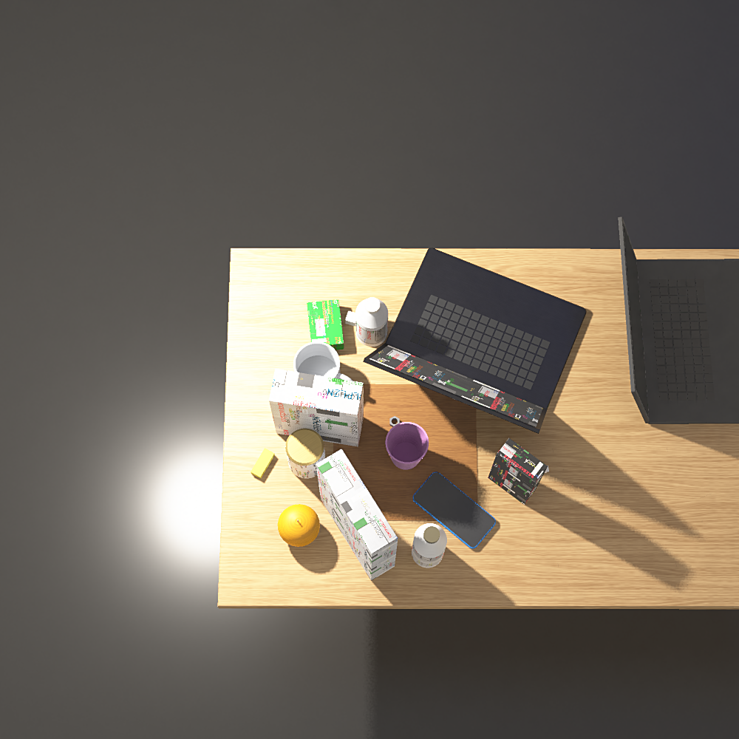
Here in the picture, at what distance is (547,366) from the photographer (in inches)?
106.11

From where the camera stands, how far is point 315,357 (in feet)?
8.880

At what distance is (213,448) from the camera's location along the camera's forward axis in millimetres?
3465

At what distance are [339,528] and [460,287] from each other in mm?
565

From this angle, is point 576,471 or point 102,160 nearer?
point 576,471

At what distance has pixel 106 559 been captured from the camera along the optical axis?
132.68 inches

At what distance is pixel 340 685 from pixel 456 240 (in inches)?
48.65

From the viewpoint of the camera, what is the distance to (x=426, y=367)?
2623 millimetres

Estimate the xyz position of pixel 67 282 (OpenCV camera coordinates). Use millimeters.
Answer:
(-820, -236, 3612)

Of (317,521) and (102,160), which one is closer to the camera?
(317,521)

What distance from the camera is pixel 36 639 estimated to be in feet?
10.845

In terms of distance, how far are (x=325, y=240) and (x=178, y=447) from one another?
2.296 ft

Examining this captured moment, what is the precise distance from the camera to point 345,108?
3.787m

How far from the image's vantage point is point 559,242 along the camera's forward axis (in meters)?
3.656

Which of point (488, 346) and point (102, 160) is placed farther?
point (102, 160)

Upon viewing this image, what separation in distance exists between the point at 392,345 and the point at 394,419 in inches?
6.09

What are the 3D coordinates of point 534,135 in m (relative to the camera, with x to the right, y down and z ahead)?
(0.467, -0.662, 3.761)
